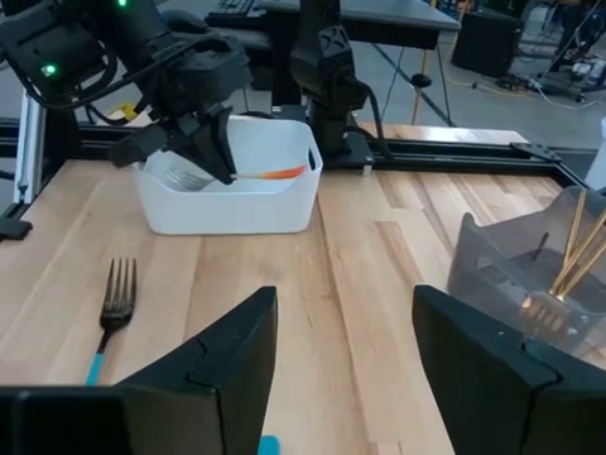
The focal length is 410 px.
(1) in the photo, which way should the gripper shift sideways to get in line with the blue handle at [97, 364]?
Solution: left
(2) Picture the gripper moving 0.3 m forward the way it points: would its fingertips end up past the blue handle at [97, 364]?
Solution: yes
(3) On screen, is the blue handle at [97, 364] positioned down or up compared with the dark fork at [120, 288]?
Solution: down
(4) To withdraw sideways from the dark fork at [120, 288], should the gripper move to the left or to the right?
Solution: right
